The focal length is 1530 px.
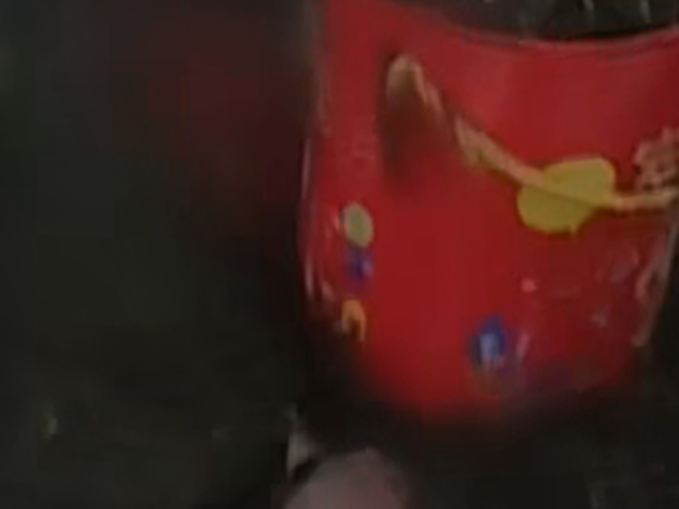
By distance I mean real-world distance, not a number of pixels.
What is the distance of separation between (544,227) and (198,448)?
14.8 centimetres

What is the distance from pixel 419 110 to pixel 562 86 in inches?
2.20

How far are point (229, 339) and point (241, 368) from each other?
0.021m

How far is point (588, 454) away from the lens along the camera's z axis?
0.612 metres

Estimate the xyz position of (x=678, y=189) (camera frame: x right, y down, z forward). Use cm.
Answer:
(12.3, -2.3, 56.7)

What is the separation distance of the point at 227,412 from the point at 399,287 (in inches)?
3.58

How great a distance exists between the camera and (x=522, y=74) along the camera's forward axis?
0.553 metres

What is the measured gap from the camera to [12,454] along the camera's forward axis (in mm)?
531

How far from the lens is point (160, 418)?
0.547m

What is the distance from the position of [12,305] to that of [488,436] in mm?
198

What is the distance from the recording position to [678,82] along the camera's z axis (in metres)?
0.548

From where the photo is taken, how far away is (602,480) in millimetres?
602

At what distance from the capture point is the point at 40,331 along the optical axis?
0.582 metres

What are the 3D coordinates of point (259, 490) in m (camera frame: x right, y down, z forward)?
(-0.030, 0.088, 0.565)

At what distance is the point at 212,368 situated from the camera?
58.1cm

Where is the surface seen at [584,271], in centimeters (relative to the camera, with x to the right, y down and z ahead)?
(9.3, 0.7, 59.0)

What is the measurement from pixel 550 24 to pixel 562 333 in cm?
12.1

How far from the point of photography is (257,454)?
561mm
